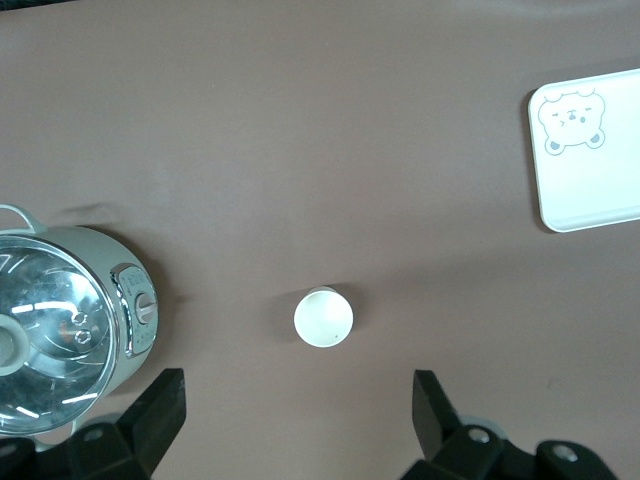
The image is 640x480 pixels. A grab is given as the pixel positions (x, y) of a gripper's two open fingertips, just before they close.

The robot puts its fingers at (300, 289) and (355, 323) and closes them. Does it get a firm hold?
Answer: Yes

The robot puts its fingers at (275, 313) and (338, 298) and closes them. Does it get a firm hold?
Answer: No

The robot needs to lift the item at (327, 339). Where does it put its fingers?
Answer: [[290, 315], [354, 309]]

